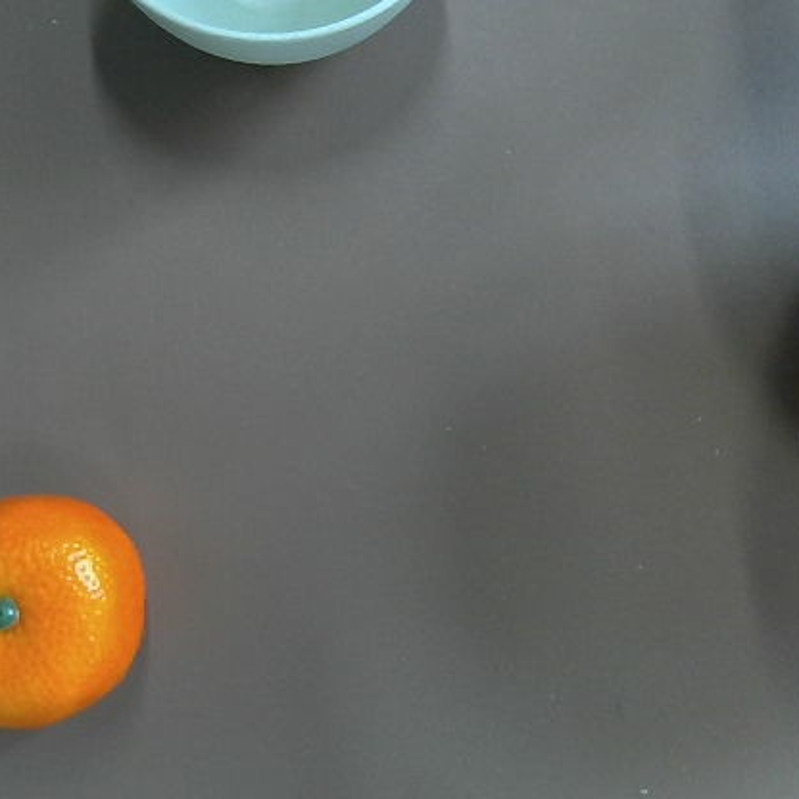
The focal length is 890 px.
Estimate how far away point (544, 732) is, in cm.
30.3
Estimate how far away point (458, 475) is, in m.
0.32
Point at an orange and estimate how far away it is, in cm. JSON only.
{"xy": [25, 592], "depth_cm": 26.1}
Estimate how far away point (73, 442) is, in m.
0.32
